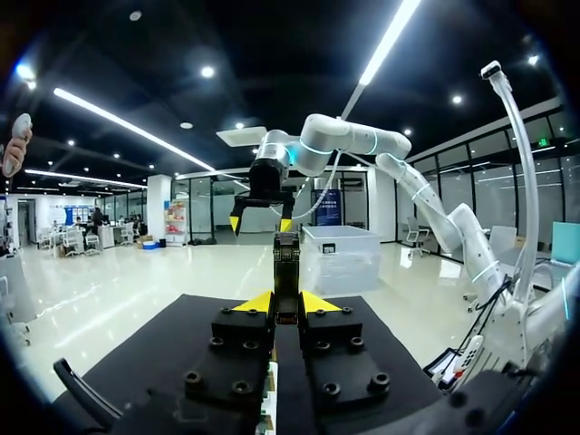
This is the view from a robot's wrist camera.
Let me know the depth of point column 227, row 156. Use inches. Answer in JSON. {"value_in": 185.8}
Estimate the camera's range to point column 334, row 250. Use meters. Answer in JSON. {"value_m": 2.287}
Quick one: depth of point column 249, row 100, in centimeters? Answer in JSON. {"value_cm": 242.8}
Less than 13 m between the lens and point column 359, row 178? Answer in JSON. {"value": true}
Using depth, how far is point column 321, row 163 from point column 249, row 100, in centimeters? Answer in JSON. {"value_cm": 263.1}
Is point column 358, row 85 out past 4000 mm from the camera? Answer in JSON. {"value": false}
